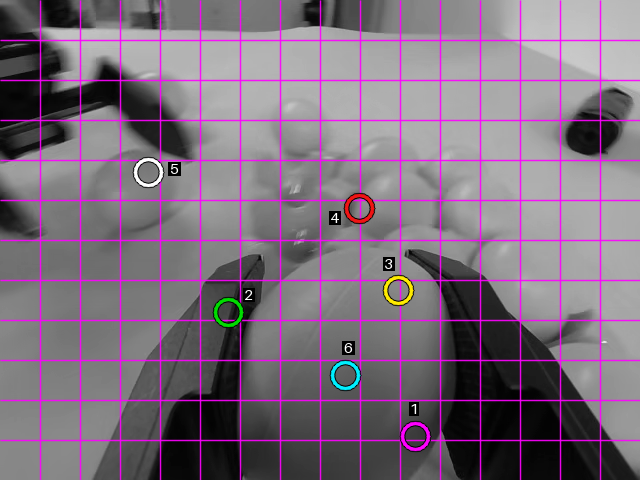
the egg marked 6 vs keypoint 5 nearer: the egg marked 6
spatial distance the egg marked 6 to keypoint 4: 14cm
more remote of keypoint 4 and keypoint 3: keypoint 4
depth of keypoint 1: 7cm
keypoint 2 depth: 7cm
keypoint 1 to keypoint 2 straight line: 4cm
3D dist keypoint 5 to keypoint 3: 18cm
